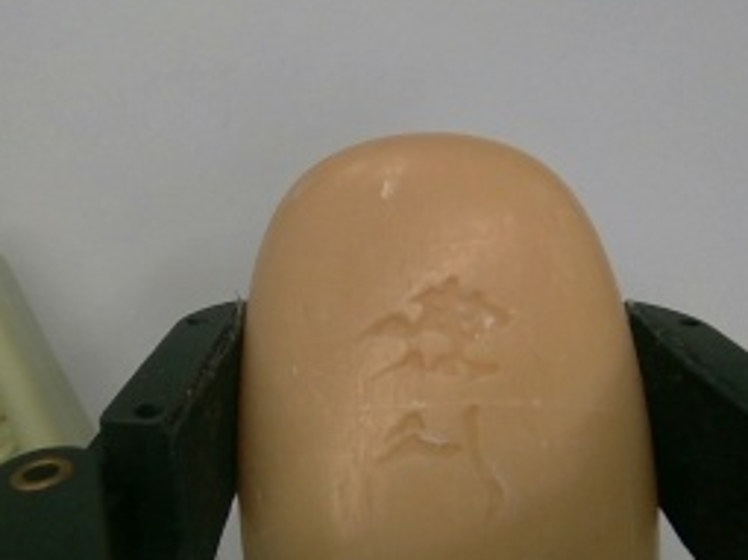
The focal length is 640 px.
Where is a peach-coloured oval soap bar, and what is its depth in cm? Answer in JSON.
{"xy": [447, 458], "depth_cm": 7.1}
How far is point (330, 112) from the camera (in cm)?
22.5
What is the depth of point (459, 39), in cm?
24.1
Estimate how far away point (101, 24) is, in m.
0.246
